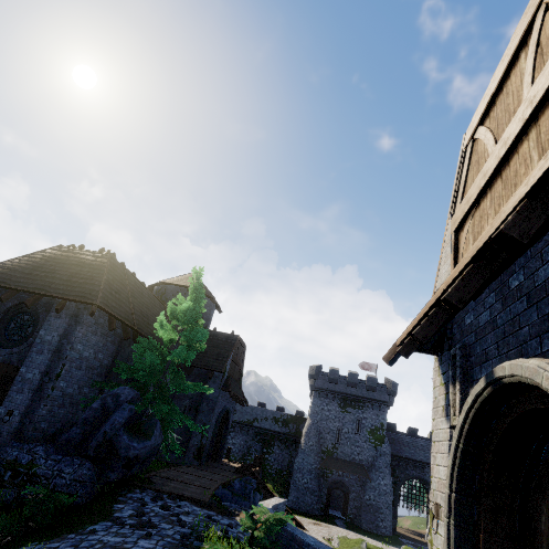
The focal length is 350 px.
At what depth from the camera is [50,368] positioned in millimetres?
13875

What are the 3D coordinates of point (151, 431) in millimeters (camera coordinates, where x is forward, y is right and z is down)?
(13627, -4679, 5979)

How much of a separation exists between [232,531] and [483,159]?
457 inches

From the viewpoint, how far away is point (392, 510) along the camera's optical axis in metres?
44.5

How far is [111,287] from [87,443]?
21.7 ft

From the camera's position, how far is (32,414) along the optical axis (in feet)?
43.2

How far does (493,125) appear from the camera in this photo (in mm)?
6010

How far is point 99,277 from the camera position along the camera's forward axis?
52.5 ft

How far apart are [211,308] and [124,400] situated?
656 inches

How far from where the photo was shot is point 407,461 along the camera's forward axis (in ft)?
152

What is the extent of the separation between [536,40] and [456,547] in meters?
6.81

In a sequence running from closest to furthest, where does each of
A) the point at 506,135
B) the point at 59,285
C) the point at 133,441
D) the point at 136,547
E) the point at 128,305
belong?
the point at 506,135
the point at 136,547
the point at 133,441
the point at 59,285
the point at 128,305

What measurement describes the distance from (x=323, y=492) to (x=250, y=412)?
13625 millimetres

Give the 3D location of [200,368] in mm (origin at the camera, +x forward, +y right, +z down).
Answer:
(24924, -5189, 6571)

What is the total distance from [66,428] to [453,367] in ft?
48.2

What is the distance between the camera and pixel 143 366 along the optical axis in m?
15.5

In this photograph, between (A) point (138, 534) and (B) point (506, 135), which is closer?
(B) point (506, 135)

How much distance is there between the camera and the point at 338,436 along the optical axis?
1797 inches

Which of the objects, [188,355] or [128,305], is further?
[128,305]

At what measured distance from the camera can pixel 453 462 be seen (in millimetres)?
4792

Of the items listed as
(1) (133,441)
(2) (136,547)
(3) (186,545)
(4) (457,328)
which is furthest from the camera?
(1) (133,441)

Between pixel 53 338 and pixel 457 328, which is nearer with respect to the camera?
pixel 457 328

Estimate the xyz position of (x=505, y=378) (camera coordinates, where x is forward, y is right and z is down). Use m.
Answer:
(3.81, 2.49, 1.12)
